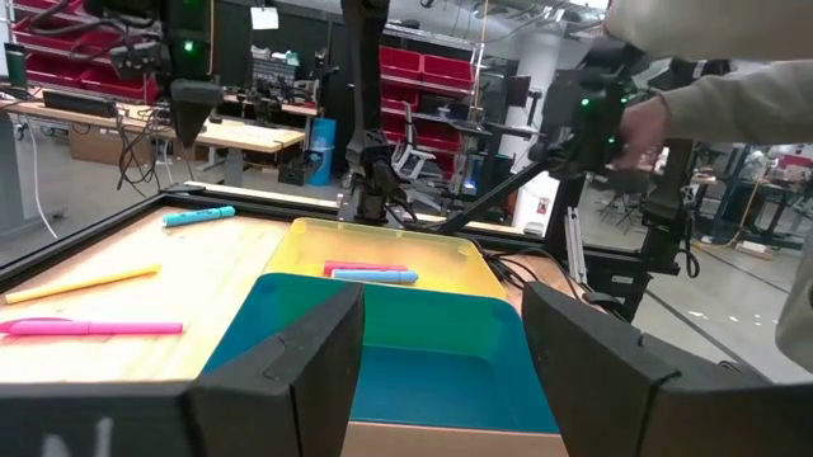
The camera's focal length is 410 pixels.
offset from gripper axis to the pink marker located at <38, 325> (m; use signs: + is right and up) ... [-0.338, -0.144]
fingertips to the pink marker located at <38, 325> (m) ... 0.423
